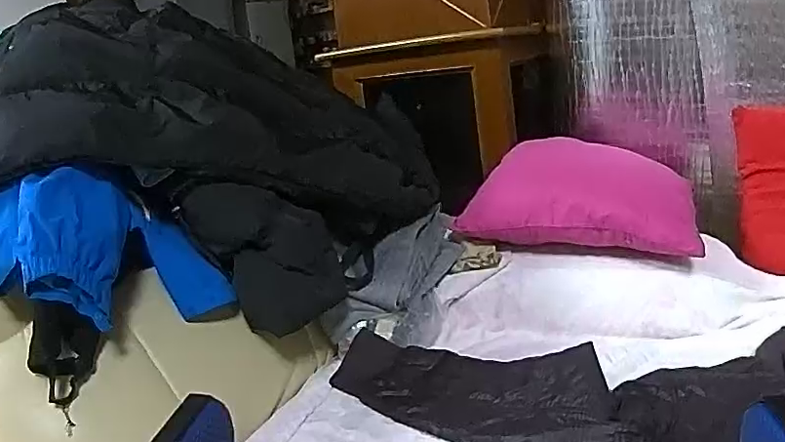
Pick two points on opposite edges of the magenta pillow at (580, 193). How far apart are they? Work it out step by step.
True size: about 35.2 cm
Endpoints: (481, 186), (692, 203)
Size in the image = sqrt((692 - 481)^2 + (203 - 186)^2) = 212 px
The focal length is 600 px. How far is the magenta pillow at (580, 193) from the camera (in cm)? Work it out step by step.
Depth = focal length * true size / size in the image = 600 * 35.2 / 212 = 99.6 cm
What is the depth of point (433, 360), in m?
0.789
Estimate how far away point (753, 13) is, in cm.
110.1
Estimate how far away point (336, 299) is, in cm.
78.9
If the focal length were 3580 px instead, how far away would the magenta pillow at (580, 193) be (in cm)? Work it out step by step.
Depth = focal length * true size / size in the image = 3580 * 35.2 / 212 = 594.4 cm
